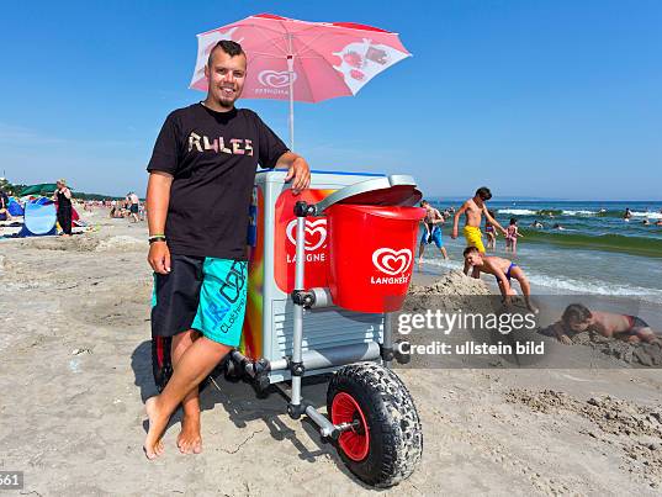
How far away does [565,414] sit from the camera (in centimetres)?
284

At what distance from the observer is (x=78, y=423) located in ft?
8.01

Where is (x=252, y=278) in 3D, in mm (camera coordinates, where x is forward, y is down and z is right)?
(2412, 172, -460)

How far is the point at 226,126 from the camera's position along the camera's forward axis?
2.15m

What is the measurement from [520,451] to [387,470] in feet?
3.24

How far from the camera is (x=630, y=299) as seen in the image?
25.2 feet

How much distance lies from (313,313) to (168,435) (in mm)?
1086

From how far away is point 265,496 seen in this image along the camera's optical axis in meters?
1.90

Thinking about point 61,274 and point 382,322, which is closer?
point 382,322

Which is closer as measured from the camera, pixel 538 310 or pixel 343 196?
pixel 343 196

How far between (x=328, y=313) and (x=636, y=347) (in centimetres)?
369

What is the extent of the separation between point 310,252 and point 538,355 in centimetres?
301

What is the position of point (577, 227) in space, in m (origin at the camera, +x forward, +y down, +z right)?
(29.90, -1.46, 17.18)

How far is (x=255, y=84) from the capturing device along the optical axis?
4.97 meters

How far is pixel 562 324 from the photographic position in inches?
188

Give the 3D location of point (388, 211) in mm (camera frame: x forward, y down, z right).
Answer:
(1780, -156, 243)

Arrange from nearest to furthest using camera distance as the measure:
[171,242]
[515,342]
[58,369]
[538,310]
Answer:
1. [171,242]
2. [58,369]
3. [515,342]
4. [538,310]

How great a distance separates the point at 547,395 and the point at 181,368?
2.60m

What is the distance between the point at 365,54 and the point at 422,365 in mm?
3550

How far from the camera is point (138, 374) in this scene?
3.18 meters

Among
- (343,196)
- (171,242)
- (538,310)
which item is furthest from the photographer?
(538,310)

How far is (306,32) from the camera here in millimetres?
4661

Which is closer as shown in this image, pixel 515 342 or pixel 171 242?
pixel 171 242
